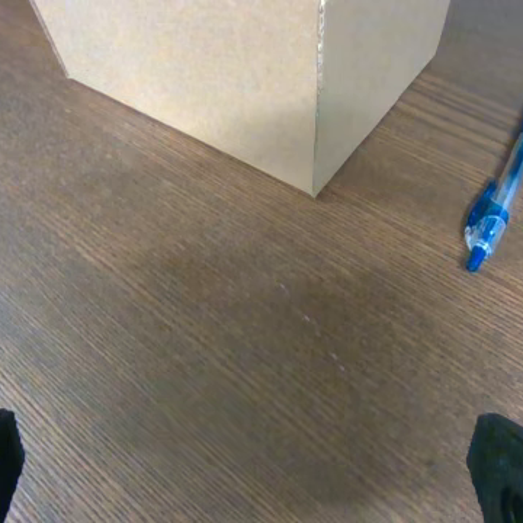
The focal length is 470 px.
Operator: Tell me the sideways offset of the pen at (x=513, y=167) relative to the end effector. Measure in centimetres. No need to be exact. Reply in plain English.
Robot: Centering the tool tip on the pen at (x=513, y=167) calls for a sideways translation of 13 cm right.
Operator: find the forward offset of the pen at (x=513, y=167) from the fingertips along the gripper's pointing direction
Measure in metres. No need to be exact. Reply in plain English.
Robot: The approach-axis offset between the TCP and the pen at (x=513, y=167) is 0.16 m.
